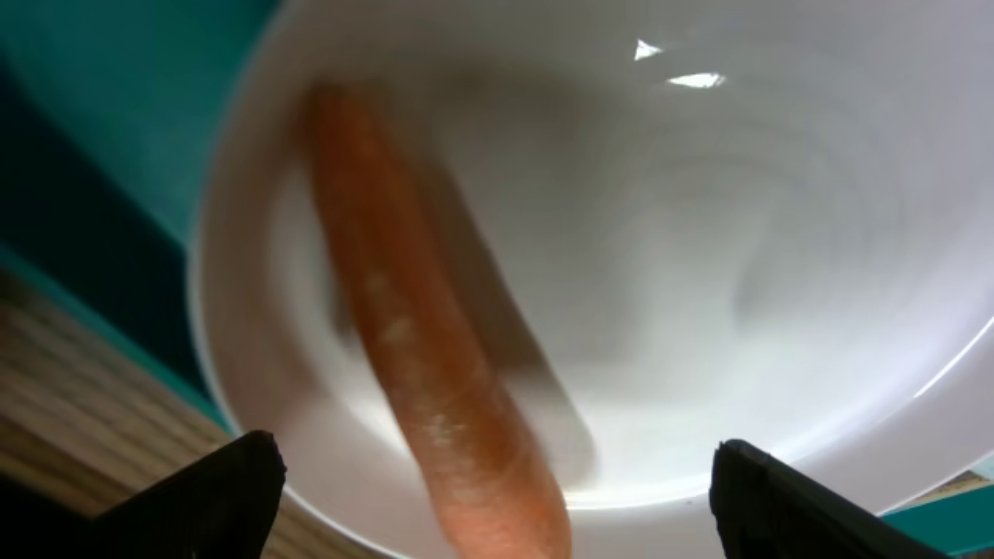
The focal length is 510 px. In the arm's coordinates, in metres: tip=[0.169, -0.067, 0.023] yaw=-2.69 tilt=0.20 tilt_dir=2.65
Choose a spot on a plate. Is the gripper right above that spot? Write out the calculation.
Plate: at (702, 163)
Going straight down, the gripper lands at: (487, 412)
Error right in the picture ~ 0.043 m
Error up in the picture ~ 0.046 m
Picture right, in the arm's axes = (cos(yaw), sin(yaw)) = (cos(-2.69), sin(-2.69)) = (-0.900, -0.436)
Picture up, in the arm's axes = (-sin(yaw), cos(yaw)) = (0.436, -0.900)
Move = error right * picture right + error up * picture up = 0.043 * (-0.900, -0.436) + 0.046 * (0.436, -0.900) = (-0.019, -0.060) m
Target = tip + move = (0.169, -0.067) + (-0.019, -0.060) = (0.150, -0.127) m
Length of the move = sqrt((-0.019)**2 + (-0.060)**2) = 0.063 m
Lined up (within 0.02 m)? 0.063 >= 0.02, so no
